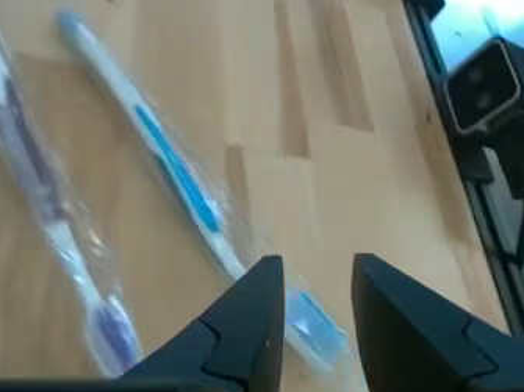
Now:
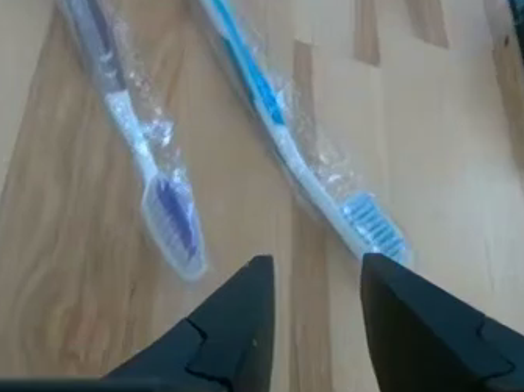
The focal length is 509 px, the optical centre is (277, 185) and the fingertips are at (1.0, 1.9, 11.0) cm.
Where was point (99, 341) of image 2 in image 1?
out of view
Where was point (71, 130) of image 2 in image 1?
[11, 270]
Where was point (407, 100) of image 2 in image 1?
[338, 187]
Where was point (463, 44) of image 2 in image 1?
[388, 125]
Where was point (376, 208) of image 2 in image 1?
[313, 303]
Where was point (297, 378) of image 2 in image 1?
out of view
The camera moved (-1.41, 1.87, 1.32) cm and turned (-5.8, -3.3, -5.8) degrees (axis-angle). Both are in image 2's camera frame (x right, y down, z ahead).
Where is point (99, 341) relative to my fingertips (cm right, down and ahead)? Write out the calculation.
Match in image 1: out of view, so can't triangulate
Depth ≈ 13.7 cm
Right of the camera = (x − centre x) × depth / focal length = (99 − 277) × 13.7 / 509 = -4.8 cm
Down from the camera = (y − centre y) × depth / focal length = (341 − 185) × 13.7 / 509 = 4.2 cm
From the fingertips = (right, down, depth) − fingertips = (-4.8, 4.2, 13.7) − (1.0, 1.9, 11.0) = (-5.8, 2.3, 2.7) cm
Is that point where the fingertips would close? no
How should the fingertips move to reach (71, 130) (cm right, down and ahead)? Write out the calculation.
Match in image 1: (11, 270)
Lens distortion: small
Without the rotation = (11, 270) rotated by (5.8, 3.3, 5.8) degrees = (45, 191)
Disparity in y = 191 − 130 = 61 px
Pixels from centre = 191 − 185 = 6 px
Depth = (focal length × move down − pixels from centre × move ahead) / disparity = (509 × 1.87 − 6 × 1.32) / 61 = (951.83 − 7.92) / 61 = 943.91 / 61 = 15.5 cm
Right of the camera = (x − centre x) × depth / focal length = (71 − 277) × 15.5 / 509 = -6.3 cm
Down from the camera = (y − centre y) × depth / focal length = (130 − 185) × 15.5 / 509 = -1.7 cm
From the fingertips = (right, down, depth) − fingertips = (-6.3, -1.7, 15.5) − (1.0, 1.9, 11.0) = (-7.3, -3.6, 4.5) cm
Is that point where the fingertips would close? no
